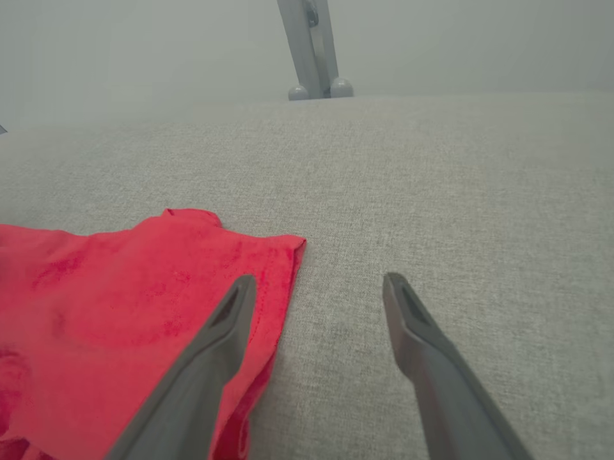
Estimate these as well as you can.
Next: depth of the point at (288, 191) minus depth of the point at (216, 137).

Roughly -7.7 cm.

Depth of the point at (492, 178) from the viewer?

Around 18.8 cm.

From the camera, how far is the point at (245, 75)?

That's 60.5 cm.

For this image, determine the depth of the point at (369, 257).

It's 16.9 cm away.

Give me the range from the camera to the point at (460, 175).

I'd estimate 19.6 cm.

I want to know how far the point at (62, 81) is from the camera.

It's 76.6 cm away.

